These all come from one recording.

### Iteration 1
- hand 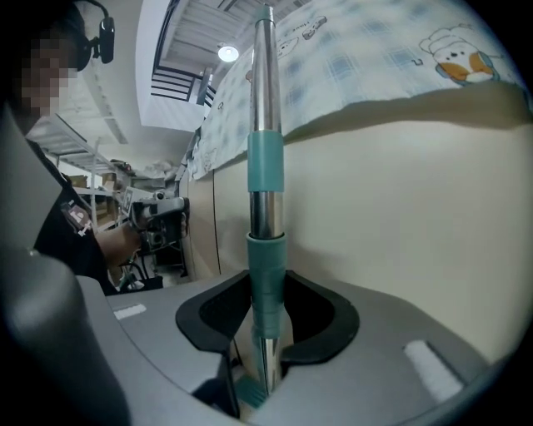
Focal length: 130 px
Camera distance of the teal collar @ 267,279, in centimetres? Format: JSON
{"estimate_cm": 8.3}

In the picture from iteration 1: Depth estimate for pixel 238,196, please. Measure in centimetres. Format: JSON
{"estimate_cm": 30.3}

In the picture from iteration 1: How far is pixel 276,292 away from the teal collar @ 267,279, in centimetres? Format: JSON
{"estimate_cm": 1.6}


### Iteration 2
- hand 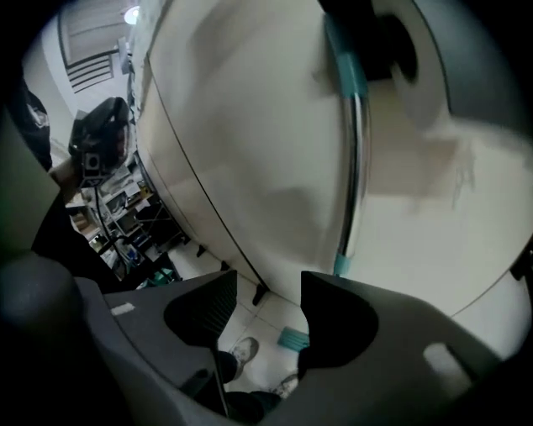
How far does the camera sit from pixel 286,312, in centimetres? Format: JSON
{"estimate_cm": 64.0}

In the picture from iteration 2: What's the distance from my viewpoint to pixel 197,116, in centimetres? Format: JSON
{"estimate_cm": 23.1}

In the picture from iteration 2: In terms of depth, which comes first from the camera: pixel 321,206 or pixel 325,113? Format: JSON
{"estimate": "pixel 325,113"}

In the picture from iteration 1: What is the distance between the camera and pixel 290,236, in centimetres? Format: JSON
{"estimate_cm": 18.9}

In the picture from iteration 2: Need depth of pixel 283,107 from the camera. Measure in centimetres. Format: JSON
{"estimate_cm": 13.2}

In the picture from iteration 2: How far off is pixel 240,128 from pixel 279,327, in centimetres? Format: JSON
{"estimate_cm": 90.7}

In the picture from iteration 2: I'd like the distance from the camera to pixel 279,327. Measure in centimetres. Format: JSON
{"estimate_cm": 58.4}

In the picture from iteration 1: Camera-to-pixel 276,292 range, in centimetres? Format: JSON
{"estimate_cm": 8.6}

